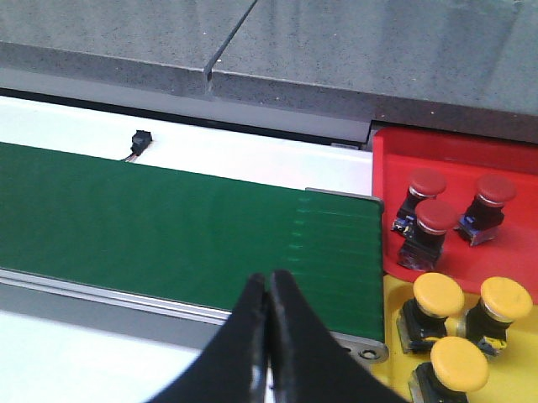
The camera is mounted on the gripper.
If this photo were printed and then turned round through a full circle, which side would the yellow tray at (513, 382) be on, right or left?
right

A hand reaching in from which edge of the photo is less likely to knock the yellow tray at (513, 382), left or right?
left

To push the red tray at (462, 157) aside, should the gripper travel along the left or right part of the frame?
right

